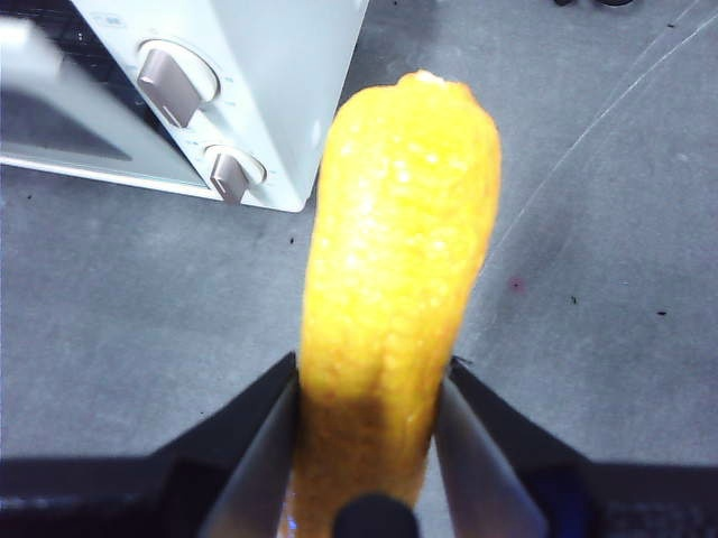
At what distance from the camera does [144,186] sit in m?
0.362

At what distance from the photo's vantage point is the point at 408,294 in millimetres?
97

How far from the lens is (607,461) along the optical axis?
0.295 meters

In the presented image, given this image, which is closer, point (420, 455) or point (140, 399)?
point (420, 455)

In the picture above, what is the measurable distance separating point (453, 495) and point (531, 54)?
1.291 feet

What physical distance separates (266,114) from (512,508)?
218 mm

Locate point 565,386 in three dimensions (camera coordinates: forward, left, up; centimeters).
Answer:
(31.3, -12.2, -7.3)

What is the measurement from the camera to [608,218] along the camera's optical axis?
35.1cm

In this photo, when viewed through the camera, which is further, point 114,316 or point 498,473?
point 114,316

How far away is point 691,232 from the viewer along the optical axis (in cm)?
34.2

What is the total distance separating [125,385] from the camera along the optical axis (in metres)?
0.339

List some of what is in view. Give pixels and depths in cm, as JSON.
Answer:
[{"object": "corn", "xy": [393, 279], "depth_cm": 9.6}]

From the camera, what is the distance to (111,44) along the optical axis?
8.77 inches

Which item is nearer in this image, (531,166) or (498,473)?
(498,473)

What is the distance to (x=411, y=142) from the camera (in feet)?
0.300

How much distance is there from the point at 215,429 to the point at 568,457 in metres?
0.059

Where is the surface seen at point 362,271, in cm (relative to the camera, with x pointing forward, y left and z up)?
(9.6, 0.1, -0.1)

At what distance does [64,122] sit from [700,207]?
16.38 inches
